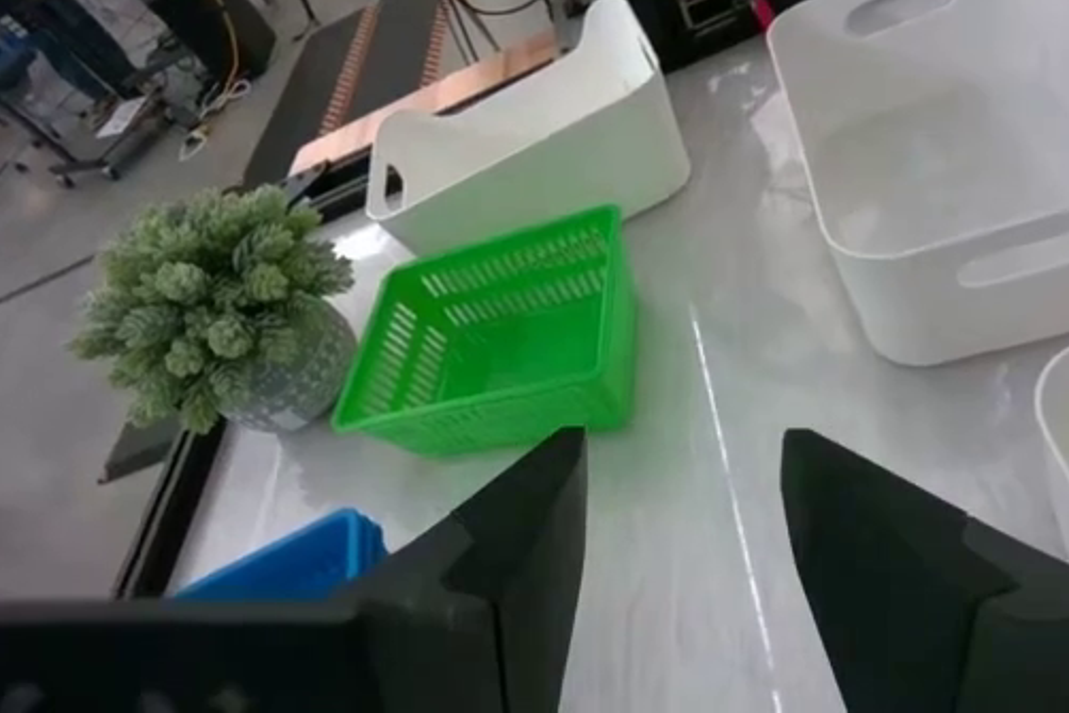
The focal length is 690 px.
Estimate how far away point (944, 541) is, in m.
0.068
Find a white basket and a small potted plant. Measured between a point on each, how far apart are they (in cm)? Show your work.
White basket: pixel (563, 147), depth ≈ 38.7 cm
Small potted plant: pixel (218, 330), depth ≈ 35.6 cm
Offset in the image plane ≈ 20.4 cm
Depth offset = 38.7 − 35.6 = 3.1 cm
Distance = √(offset in the image plane² + depth offset²) = √(20.4² + 3.1²) = 20.6 cm
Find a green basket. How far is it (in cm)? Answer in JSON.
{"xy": [497, 352], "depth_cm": 41.3}
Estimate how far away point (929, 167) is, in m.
0.363
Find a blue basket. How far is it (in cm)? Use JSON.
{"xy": [292, 571], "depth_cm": 29.3}
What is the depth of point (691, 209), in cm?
42.0
